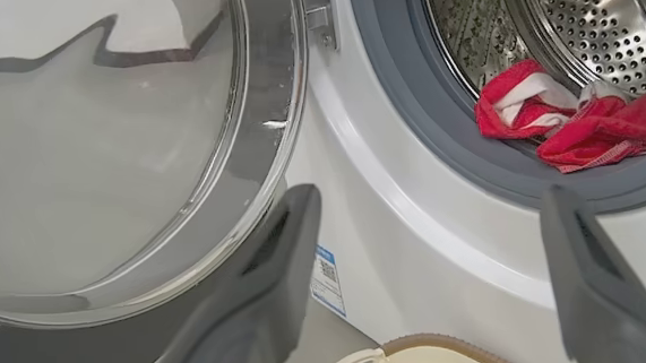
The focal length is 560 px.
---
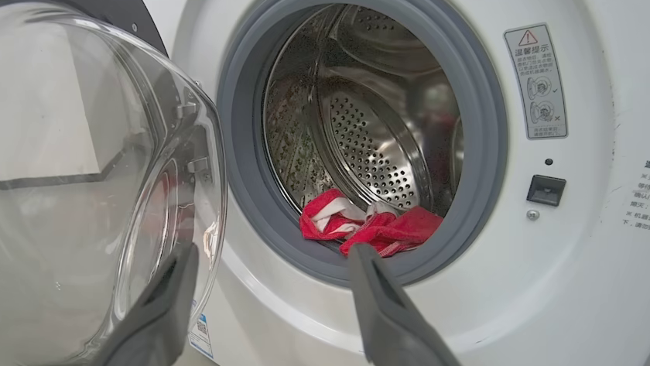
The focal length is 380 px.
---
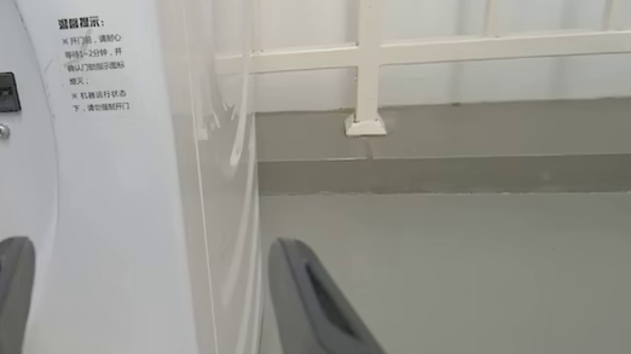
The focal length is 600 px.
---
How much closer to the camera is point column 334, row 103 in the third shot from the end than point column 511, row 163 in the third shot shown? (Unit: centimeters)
64.8
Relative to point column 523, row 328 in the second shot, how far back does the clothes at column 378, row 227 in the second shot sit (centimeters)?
15.3
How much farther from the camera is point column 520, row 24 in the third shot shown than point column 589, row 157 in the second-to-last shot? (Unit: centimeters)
103.2
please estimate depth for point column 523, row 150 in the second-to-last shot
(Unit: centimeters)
33.4
